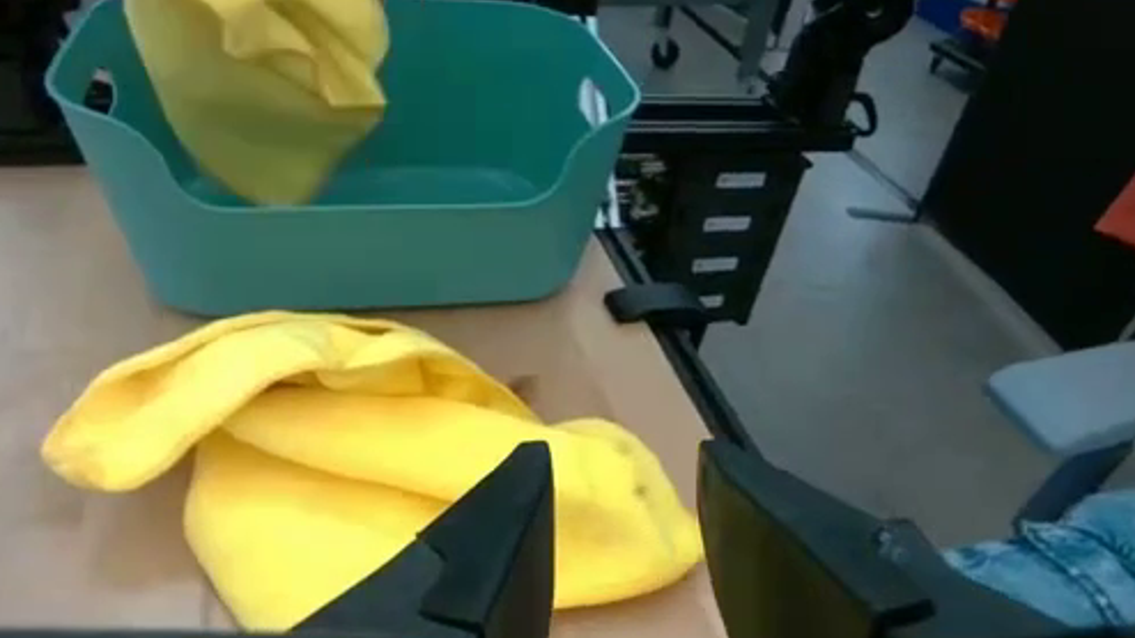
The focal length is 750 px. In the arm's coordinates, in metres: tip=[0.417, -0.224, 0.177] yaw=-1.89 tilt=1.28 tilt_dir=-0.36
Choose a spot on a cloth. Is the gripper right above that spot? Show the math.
Cloth: pixel (348, 423)
Going straight down, the gripper lands: below the image
Gap right in the image: about -0.074 m
Gap up in the image: about 0.142 m
Image right, in the arm's axes = (cos(yaw), sin(yaw)) = (cos(-1.89), sin(-1.89)) = (-0.314, -0.949)
Image up, in the arm's axes = (-sin(yaw), cos(yaw)) = (0.949, -0.314)
Move = gap right * image right + gap up * image up = -0.074 * (-0.314, -0.949) + 0.142 * (0.949, -0.314) = (0.158, 0.026) m
New position = tip + move = (0.417, -0.224) + (0.158, 0.026) = (0.575, -0.198) m
Distance to move = sqrt(0.158^2 + 0.026^2) = 0.160 m
Lined up (within 0.02 m)? 0.160 >= 0.02, so no
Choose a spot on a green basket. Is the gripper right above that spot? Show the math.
Green basket: pixel (449, 216)
Going straight down, the gripper lands: below the image
Gap right in the image: about -0.050 m
Gap up in the image: about 0.253 m
Image right, in the arm's axes = (cos(yaw), sin(yaw)) = (cos(-1.89), sin(-1.89)) = (-0.314, -0.949)
Image up, in the arm's axes = (-sin(yaw), cos(yaw)) = (0.949, -0.314)
Move = gap right * image right + gap up * image up = -0.050 * (-0.314, -0.949) + 0.253 * (0.949, -0.314) = (0.256, -0.032) m
New position = tip + move = (0.417, -0.224) + (0.256, -0.032) = (0.673, -0.256) m
Distance to move = sqrt(0.256^2 + (-0.032)^2) = 0.258 m
Lined up (within 0.02 m)? 0.258 >= 0.02, so no
